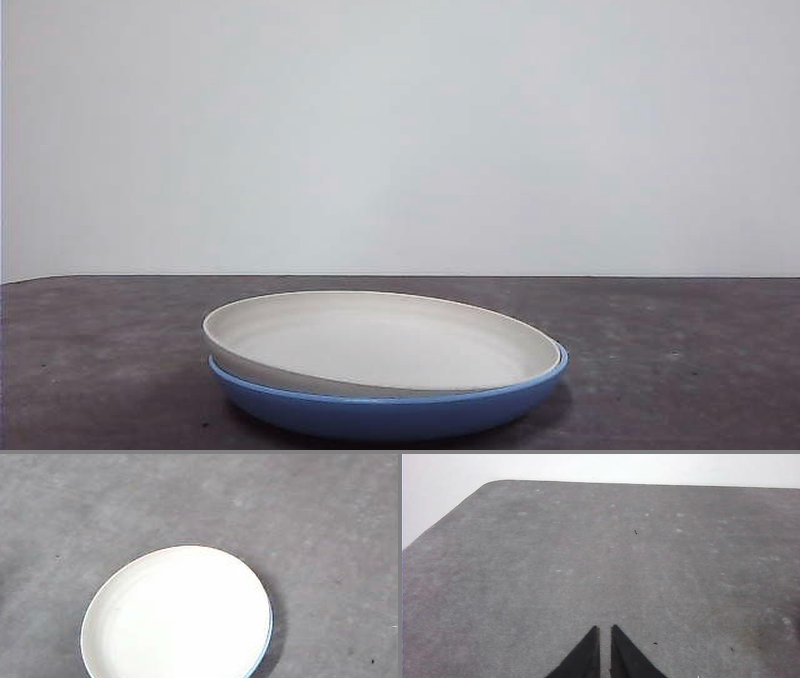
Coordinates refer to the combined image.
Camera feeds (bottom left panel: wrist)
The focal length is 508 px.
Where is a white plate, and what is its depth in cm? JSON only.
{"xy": [175, 630], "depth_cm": 55.5}
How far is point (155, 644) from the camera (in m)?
0.549
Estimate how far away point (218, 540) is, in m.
0.647
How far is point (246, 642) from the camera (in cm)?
53.6
